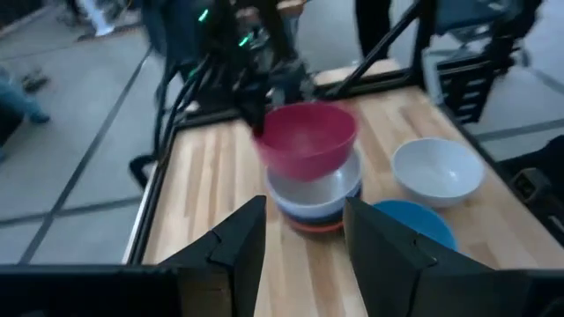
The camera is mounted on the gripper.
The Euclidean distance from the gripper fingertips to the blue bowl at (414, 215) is 0.432m.
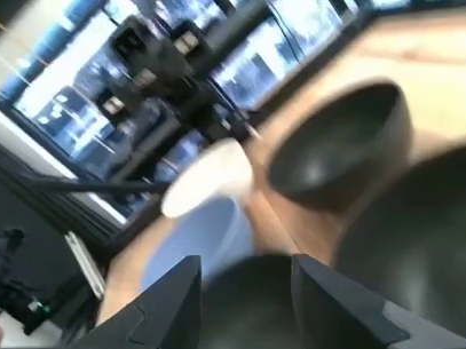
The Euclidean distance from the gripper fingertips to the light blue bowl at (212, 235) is 0.374m.
